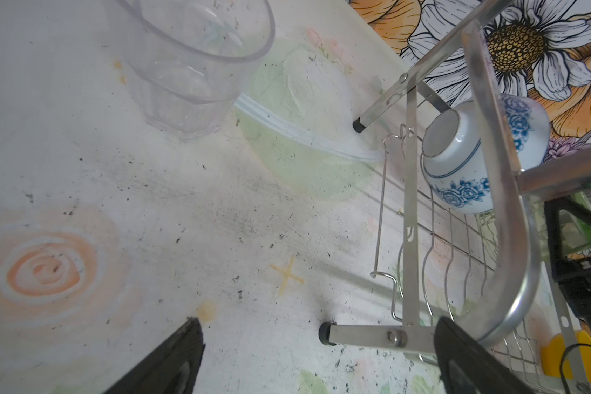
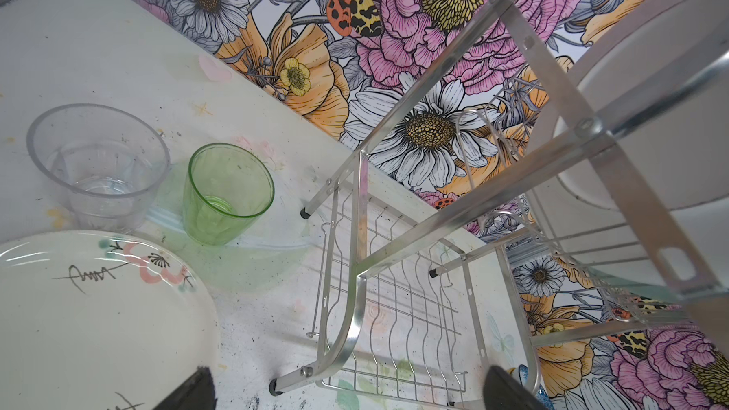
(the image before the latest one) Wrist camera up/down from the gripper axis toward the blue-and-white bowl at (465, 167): up
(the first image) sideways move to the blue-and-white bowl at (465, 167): right by 13.2cm
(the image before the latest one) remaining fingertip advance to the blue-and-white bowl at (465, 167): 13.6cm
